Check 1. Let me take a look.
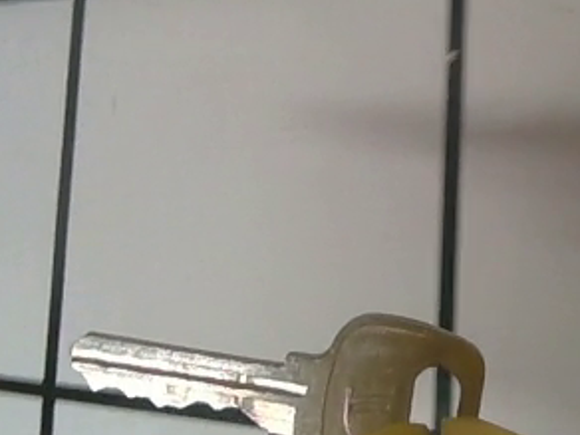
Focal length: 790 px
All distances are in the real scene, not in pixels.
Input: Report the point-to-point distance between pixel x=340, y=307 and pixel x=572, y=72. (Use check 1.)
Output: 6.8 centimetres
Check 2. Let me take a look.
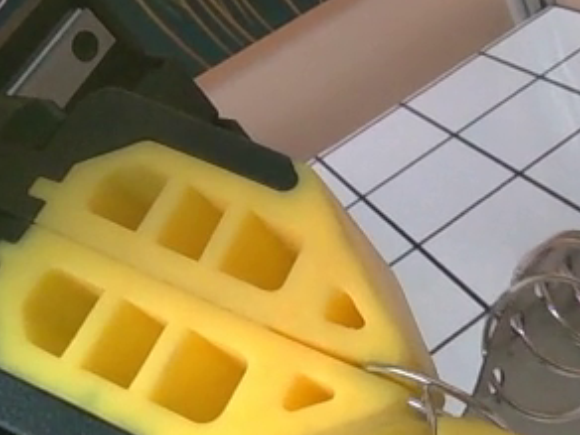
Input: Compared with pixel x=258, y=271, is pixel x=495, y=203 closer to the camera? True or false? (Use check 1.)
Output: true
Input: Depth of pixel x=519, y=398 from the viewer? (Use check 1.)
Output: 14.8 centimetres
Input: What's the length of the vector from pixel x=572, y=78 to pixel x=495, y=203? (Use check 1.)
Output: 2.9 centimetres
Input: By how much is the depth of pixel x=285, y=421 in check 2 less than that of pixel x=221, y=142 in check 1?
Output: 8.1 centimetres
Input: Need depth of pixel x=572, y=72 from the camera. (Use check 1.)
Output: 14.6 centimetres
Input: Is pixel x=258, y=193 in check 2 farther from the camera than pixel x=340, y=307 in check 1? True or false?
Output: false
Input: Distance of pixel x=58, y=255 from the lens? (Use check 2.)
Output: 12.0 centimetres
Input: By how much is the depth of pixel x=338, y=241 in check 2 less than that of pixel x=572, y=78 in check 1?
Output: 3.3 centimetres
